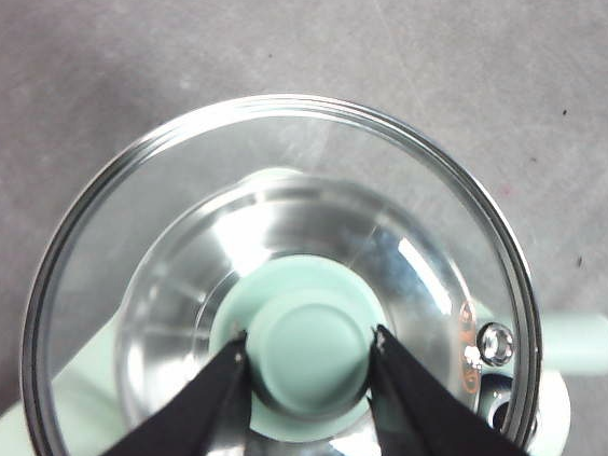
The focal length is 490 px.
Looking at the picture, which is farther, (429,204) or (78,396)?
(429,204)

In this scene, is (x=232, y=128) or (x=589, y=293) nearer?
(x=232, y=128)

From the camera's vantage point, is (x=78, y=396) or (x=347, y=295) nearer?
(x=347, y=295)

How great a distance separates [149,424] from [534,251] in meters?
0.357

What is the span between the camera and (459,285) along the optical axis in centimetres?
16.5

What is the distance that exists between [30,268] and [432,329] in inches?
11.59

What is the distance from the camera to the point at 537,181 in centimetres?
38.7

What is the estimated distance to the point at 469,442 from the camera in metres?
0.073

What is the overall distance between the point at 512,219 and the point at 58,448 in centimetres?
33.9

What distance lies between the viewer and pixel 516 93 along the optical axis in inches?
15.86

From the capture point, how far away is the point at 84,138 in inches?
14.48

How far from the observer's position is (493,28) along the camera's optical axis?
41.5 centimetres

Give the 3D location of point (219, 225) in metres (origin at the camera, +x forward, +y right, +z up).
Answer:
(0.172, -0.030, 0.001)

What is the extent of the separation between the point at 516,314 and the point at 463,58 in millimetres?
310

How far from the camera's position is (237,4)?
0.402 meters

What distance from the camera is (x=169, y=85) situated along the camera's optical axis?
38.2 cm

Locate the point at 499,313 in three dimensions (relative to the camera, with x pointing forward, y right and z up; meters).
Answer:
(0.153, 0.061, -0.027)

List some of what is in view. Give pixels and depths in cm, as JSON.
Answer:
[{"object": "green knob", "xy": [313, 350], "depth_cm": 10.7}]
